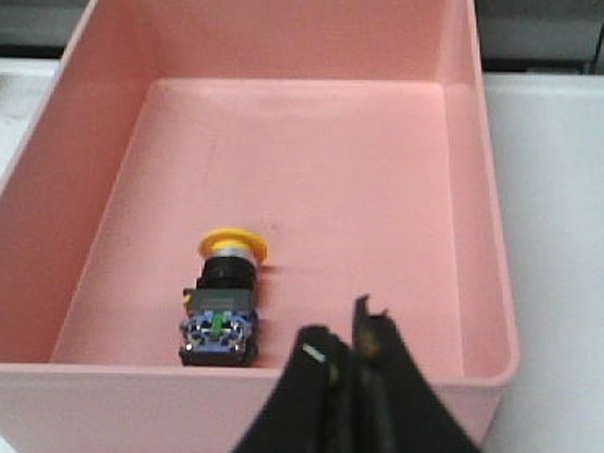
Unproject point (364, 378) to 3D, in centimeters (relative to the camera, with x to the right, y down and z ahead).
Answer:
(0.7, 1.8, 9.6)

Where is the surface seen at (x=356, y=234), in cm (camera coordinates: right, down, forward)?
(3.3, 0.5, 49.5)

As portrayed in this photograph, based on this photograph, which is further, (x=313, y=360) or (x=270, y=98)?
(x=270, y=98)

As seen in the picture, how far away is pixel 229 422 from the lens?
0.36 metres

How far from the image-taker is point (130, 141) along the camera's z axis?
556mm

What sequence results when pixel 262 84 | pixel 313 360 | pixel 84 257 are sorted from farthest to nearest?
pixel 262 84 > pixel 84 257 > pixel 313 360

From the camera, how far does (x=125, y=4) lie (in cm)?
54.2

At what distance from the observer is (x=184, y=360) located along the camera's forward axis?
417mm

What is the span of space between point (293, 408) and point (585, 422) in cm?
35.8

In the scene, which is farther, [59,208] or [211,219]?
[211,219]

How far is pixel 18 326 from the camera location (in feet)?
1.35

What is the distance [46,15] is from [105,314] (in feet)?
0.85

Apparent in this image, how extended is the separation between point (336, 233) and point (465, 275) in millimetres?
90

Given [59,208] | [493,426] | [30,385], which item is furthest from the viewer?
[59,208]

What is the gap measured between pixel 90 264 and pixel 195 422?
0.541 ft

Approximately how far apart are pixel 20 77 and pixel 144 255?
216 millimetres

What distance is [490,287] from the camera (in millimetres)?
365

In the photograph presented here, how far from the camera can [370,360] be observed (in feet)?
0.33

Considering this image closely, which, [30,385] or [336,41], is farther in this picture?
[336,41]

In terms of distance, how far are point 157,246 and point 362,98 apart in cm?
18.6

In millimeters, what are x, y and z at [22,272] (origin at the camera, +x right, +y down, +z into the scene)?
(-140, 22, 415)

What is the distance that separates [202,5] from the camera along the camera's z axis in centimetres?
55.0

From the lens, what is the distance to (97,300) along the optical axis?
1.544 feet
